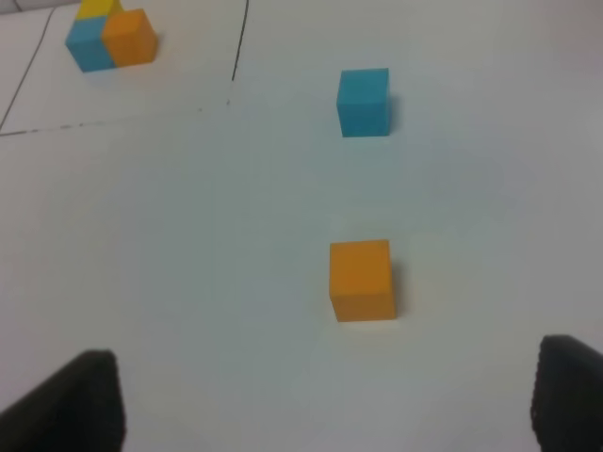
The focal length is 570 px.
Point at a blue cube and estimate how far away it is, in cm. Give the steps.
Pixel: (365, 103)
Edge pixels: (362, 70), (365, 136)
Size in pixels = sqrt((365 - 362)**2 + (136 - 70)**2) = 66 px
True size ~ 5.4 cm
Distance from the camera = focal length * true size / size in pixels = 570 * 5.4 / 66 = 46.6 cm
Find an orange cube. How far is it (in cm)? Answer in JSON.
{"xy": [363, 279], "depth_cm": 36.2}
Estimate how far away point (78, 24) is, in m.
0.600
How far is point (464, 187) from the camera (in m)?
0.434
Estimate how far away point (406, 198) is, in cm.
43.8
